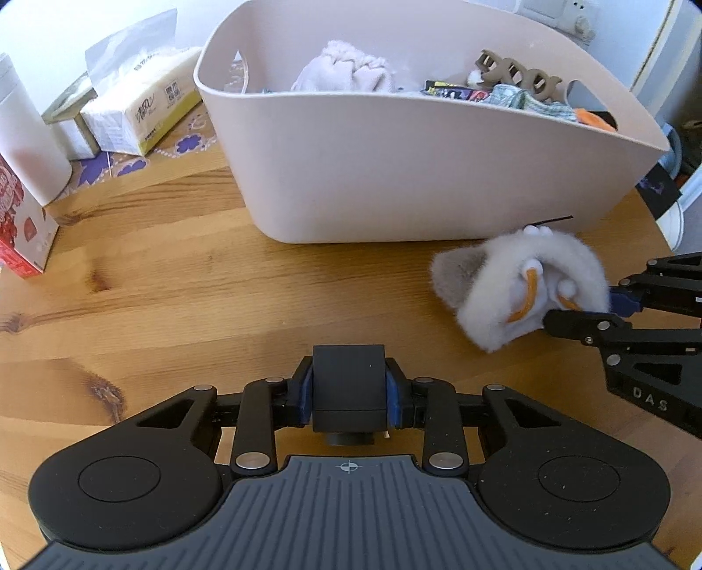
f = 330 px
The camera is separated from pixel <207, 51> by 123 millimetres.
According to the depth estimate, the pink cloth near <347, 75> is 148 millimetres from the camera.
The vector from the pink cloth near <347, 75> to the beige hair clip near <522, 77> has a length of 176 millimetres.
